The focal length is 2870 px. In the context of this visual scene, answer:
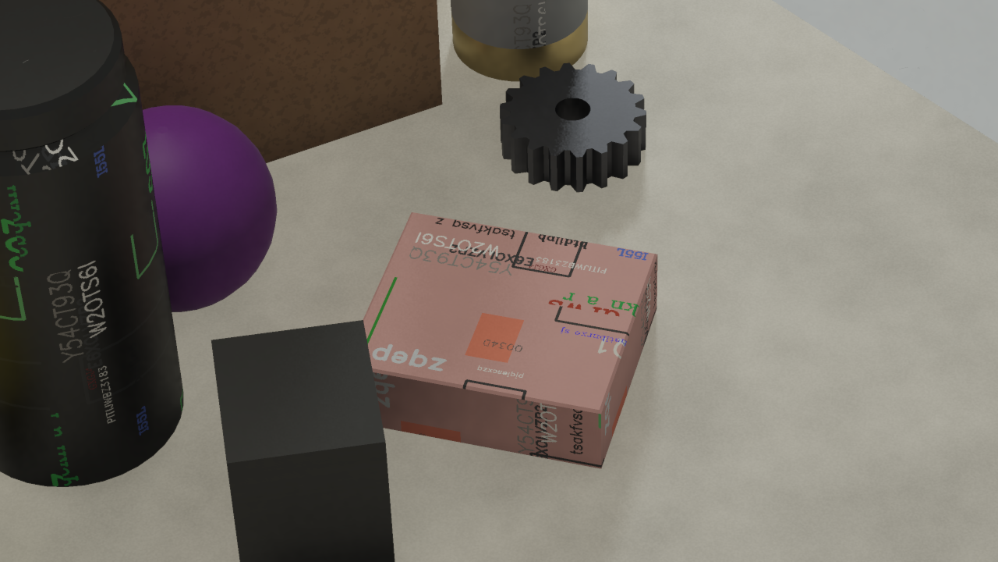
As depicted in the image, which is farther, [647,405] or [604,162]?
[604,162]

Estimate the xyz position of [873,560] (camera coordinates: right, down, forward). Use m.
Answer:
(0.113, 0.084, 0.866)

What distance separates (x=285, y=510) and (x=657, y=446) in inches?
5.02

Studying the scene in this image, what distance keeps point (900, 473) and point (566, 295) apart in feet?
0.393

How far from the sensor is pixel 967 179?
3.250ft

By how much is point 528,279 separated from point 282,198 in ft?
0.373

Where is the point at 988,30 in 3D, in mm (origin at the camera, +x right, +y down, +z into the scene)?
(353, -181, 2067)

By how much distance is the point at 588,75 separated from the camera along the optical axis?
1012mm

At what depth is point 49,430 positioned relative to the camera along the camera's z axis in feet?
2.858

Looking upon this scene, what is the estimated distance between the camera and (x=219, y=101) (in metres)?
0.979

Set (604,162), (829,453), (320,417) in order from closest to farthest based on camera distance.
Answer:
1. (320,417)
2. (829,453)
3. (604,162)

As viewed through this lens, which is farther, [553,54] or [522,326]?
[553,54]

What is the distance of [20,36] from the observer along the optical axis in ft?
2.671

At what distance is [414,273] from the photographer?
92.5 centimetres

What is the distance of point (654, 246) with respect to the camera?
0.970 metres

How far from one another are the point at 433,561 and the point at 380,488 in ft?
0.125

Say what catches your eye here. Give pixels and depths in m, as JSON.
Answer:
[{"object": "box", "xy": [508, 337], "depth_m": 0.902}, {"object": "block", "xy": [305, 446], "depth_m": 0.832}]

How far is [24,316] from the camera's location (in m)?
0.838
